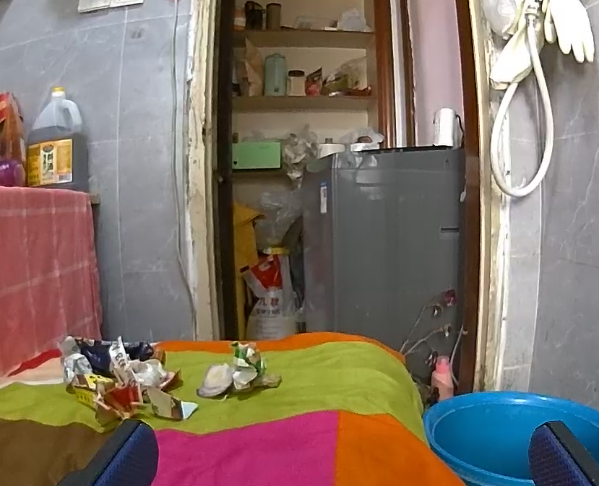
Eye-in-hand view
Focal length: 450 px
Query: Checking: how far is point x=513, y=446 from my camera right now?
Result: 1.8 feet from the camera.
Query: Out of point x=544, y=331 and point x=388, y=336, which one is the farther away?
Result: Point x=388, y=336 is deeper.
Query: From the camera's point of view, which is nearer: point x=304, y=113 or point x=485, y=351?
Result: Point x=485, y=351 is closer to the camera.
